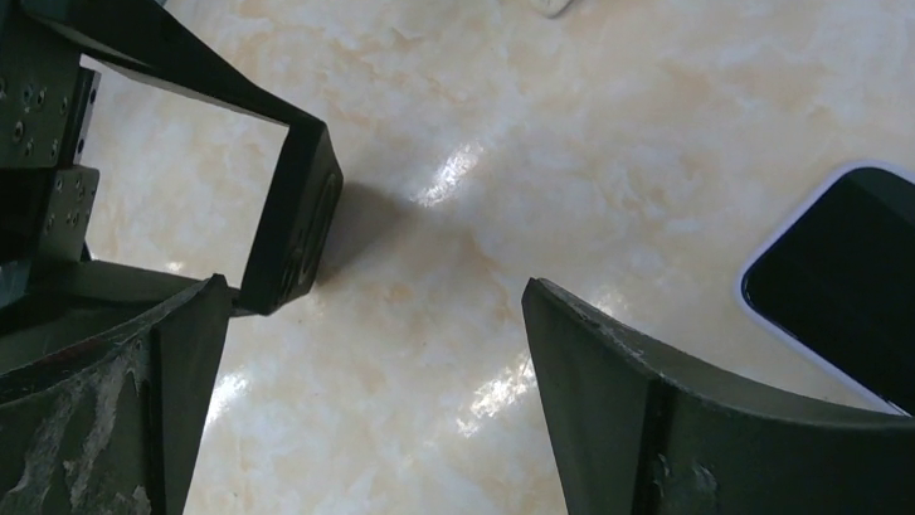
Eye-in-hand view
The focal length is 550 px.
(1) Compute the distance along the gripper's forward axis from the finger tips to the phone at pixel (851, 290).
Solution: The phone at pixel (851, 290): 27 millimetres.
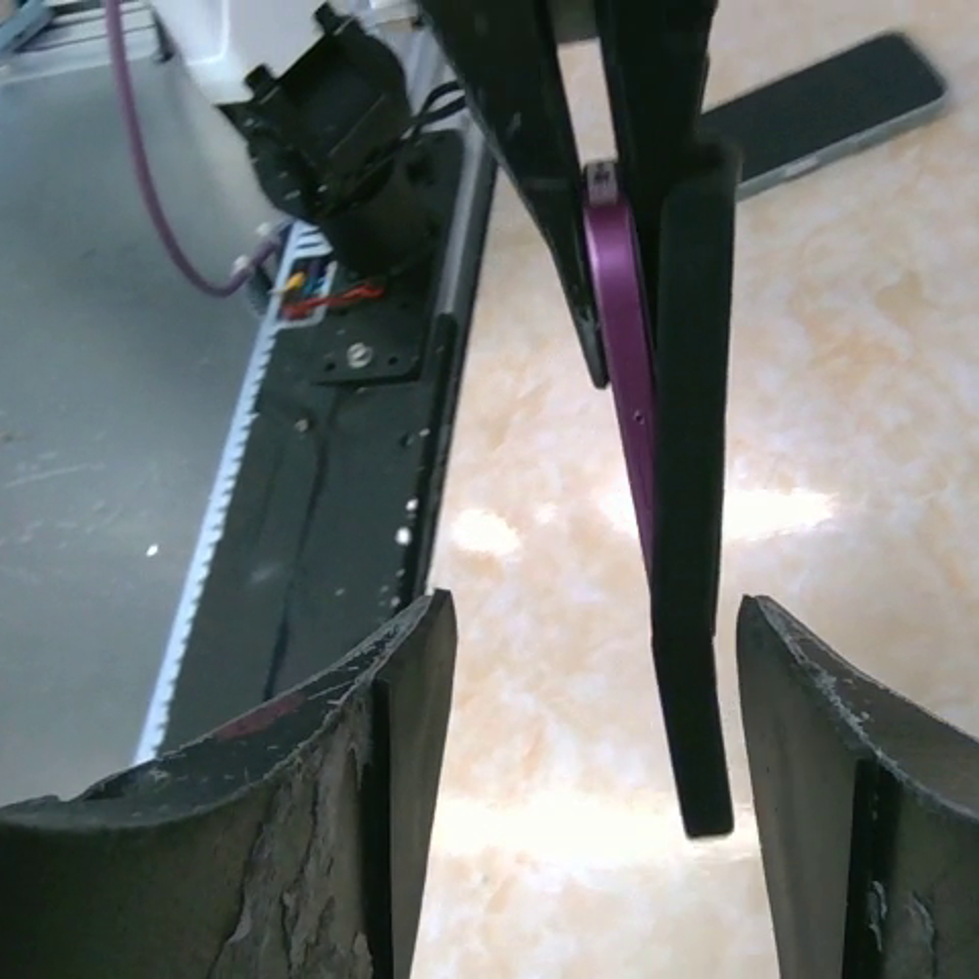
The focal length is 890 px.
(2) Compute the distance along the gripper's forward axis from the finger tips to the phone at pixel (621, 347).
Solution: The phone at pixel (621, 347): 34 millimetres.
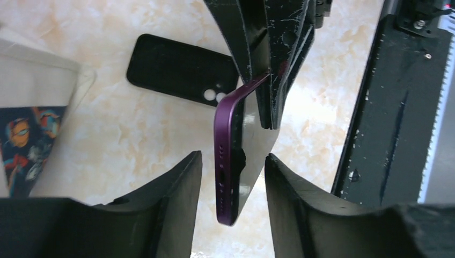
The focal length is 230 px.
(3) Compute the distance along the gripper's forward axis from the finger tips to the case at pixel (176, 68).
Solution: The case at pixel (176, 68): 196 millimetres.
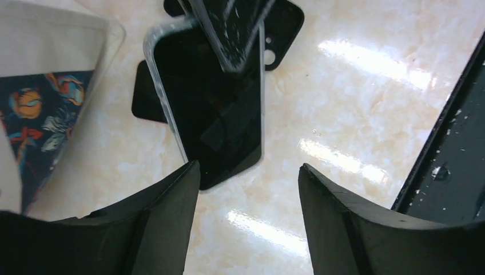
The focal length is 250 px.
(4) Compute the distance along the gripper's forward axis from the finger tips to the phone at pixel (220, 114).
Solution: The phone at pixel (220, 114): 48 millimetres.
